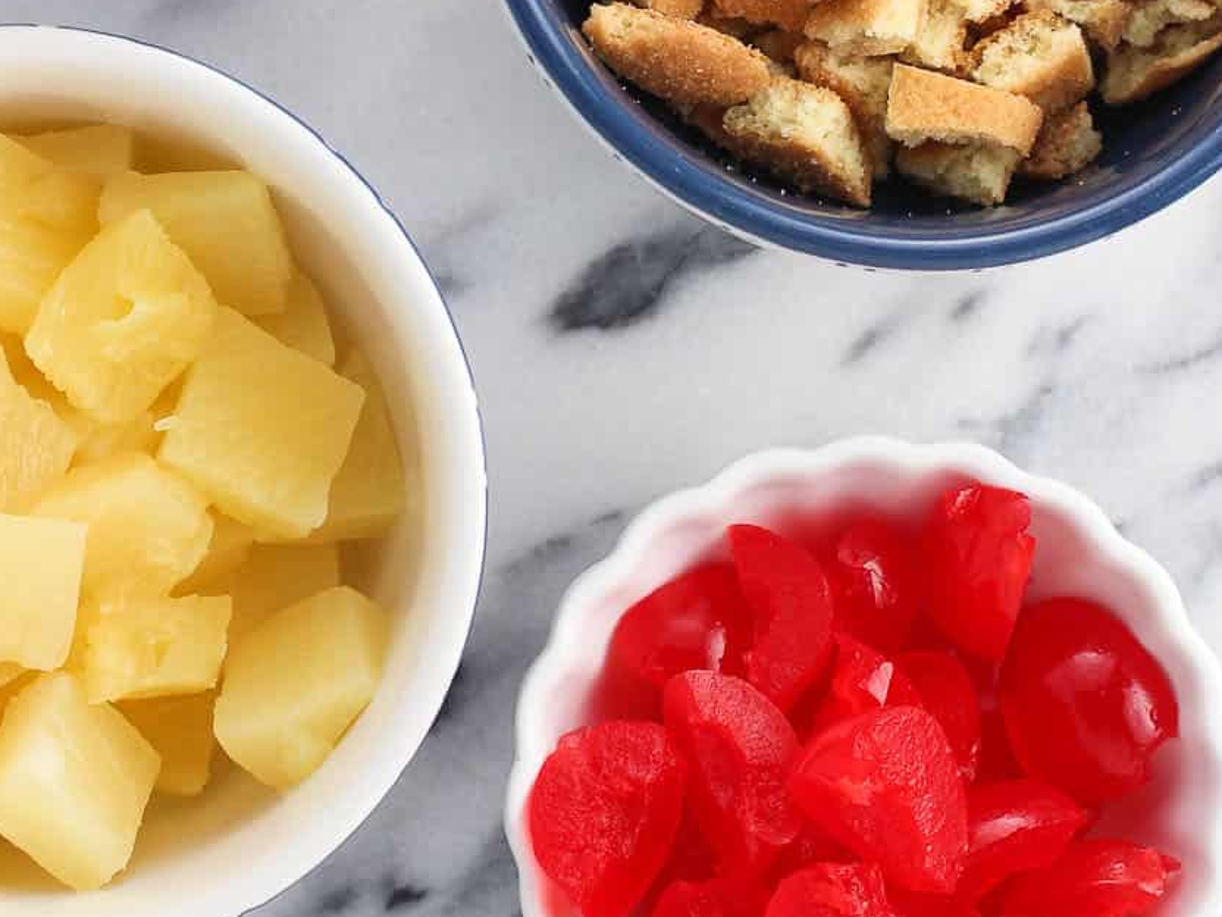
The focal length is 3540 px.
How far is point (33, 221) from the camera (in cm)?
40.2
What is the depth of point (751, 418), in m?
0.461
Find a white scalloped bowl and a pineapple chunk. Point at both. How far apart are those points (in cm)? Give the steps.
White scalloped bowl: at (1155, 813), depth ~ 43.5 cm
Pineapple chunk: at (122, 319), depth ~ 39.4 cm
Gap across the image ~ 13.5 cm
Depth gap = 43.5 - 39.4 = 4.1 cm
Total distance = sqrt(gap across the image**2 + depth gap**2) = sqrt(13.5**2 + 4.1**2) = 14.1 cm
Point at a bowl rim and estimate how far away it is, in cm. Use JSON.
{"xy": [724, 182], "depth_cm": 40.4}
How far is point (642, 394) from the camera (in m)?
0.460
